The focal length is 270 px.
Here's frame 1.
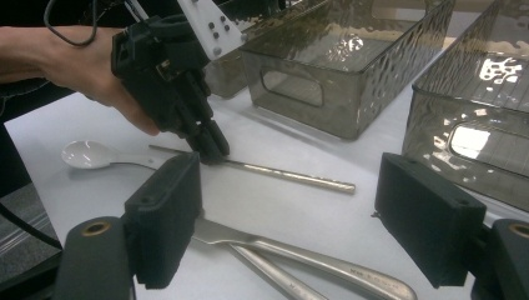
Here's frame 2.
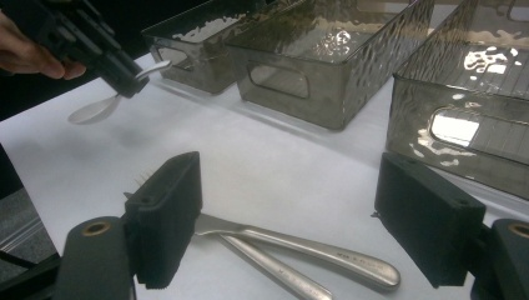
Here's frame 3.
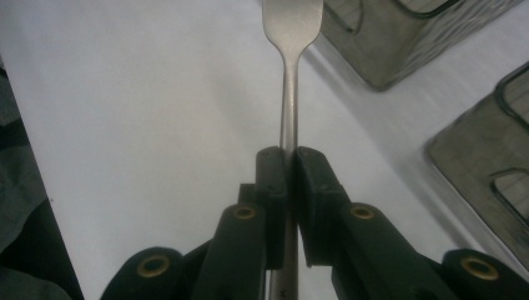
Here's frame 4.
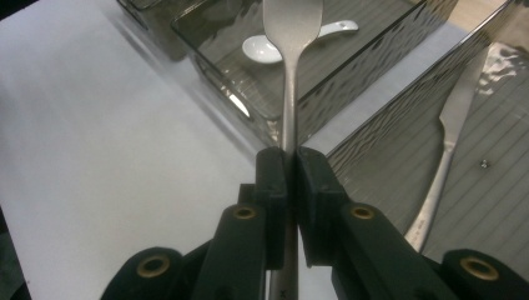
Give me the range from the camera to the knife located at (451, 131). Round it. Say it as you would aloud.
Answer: Twenty-four centimetres.
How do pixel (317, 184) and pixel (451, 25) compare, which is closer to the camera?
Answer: Pixel (317, 184).
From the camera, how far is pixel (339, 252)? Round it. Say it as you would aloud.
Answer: Seven centimetres.
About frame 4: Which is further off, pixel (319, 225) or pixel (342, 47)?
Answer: Pixel (342, 47).
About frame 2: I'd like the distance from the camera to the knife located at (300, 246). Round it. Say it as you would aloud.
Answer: Nineteen centimetres.
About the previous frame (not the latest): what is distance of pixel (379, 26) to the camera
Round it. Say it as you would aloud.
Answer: Fifteen centimetres.
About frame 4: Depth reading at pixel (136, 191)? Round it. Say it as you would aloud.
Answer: Twenty-seven centimetres.
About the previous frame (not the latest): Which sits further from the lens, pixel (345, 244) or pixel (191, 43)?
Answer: Pixel (191, 43).
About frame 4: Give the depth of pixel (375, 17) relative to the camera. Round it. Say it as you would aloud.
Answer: Thirty-two centimetres.
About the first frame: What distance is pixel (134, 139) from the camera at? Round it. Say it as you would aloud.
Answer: Thirty-five centimetres.
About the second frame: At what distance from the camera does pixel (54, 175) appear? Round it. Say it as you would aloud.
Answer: Thirty-two centimetres.
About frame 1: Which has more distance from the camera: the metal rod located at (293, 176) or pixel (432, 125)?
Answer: The metal rod located at (293, 176).
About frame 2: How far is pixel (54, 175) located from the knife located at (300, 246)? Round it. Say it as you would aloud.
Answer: Thirty centimetres.
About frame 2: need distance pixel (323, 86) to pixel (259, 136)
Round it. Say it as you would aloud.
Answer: Nine centimetres.
